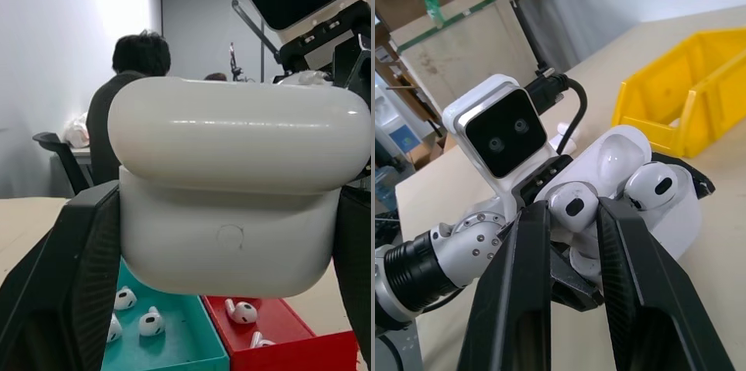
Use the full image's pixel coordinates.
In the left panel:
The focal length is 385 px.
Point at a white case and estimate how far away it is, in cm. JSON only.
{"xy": [227, 192], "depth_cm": 8.4}
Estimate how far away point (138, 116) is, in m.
0.076
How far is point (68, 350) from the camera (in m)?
0.062
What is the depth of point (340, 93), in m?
0.081
